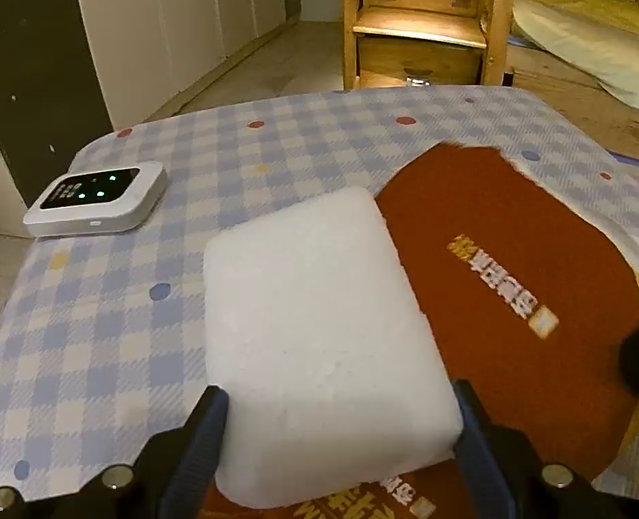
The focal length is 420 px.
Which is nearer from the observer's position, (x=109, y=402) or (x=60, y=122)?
(x=109, y=402)

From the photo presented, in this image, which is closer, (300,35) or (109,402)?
(109,402)

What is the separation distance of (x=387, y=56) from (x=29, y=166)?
114.4 cm

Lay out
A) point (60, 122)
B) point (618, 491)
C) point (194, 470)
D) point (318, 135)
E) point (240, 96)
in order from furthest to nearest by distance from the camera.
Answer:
point (240, 96) → point (60, 122) → point (318, 135) → point (618, 491) → point (194, 470)

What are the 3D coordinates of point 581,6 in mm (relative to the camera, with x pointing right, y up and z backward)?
(1242, 1268, -1484)

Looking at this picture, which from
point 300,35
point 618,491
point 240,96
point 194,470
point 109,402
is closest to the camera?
point 194,470

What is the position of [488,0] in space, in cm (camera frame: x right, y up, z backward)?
(49.5, 79.4, -102.4)

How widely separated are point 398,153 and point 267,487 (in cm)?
22.9

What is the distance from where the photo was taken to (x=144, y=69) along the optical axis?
1194 mm

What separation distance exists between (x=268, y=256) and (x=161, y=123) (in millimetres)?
263

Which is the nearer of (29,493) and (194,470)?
(194,470)

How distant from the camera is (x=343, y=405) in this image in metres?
0.107

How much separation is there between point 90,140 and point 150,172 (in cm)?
100.9

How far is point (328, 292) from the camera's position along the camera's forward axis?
132mm

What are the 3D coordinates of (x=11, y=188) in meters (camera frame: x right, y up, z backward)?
(-0.762, 0.191, -0.831)

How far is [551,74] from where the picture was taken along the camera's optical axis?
1.038 m

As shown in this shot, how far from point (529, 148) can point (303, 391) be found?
26.4 centimetres

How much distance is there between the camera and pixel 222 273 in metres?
0.147

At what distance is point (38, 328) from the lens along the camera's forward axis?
181 mm

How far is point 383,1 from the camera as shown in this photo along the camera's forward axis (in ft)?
4.431

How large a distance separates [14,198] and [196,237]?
962mm

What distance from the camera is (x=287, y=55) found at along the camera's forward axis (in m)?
1.859

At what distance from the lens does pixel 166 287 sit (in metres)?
0.195
